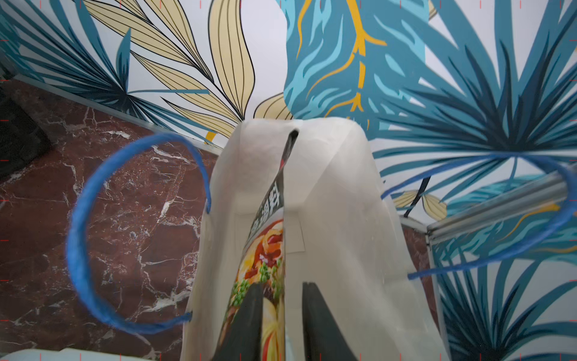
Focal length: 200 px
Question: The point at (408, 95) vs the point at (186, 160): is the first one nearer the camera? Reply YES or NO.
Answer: YES

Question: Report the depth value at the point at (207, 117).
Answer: 0.479 m

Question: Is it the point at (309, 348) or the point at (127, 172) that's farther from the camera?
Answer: the point at (127, 172)

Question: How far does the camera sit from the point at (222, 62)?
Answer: 0.370 m

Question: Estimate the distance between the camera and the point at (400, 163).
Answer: 0.452 m

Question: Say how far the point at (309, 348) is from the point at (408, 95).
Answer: 0.385 m

